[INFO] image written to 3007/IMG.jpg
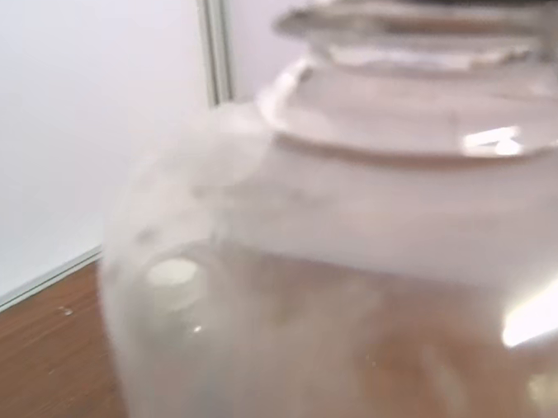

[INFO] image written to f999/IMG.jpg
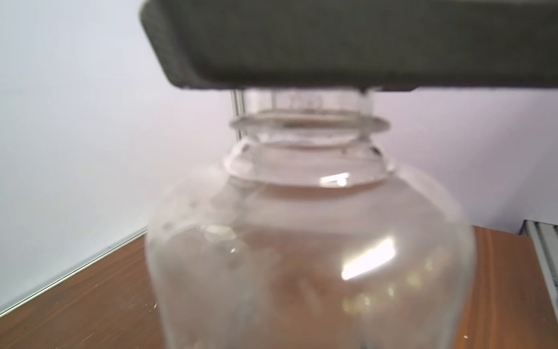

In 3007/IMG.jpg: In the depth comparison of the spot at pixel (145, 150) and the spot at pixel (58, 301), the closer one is the spot at pixel (58, 301).
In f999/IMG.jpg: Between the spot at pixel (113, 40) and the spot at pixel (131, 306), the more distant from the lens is the spot at pixel (113, 40).
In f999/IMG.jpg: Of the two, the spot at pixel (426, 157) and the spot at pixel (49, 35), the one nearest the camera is the spot at pixel (49, 35).
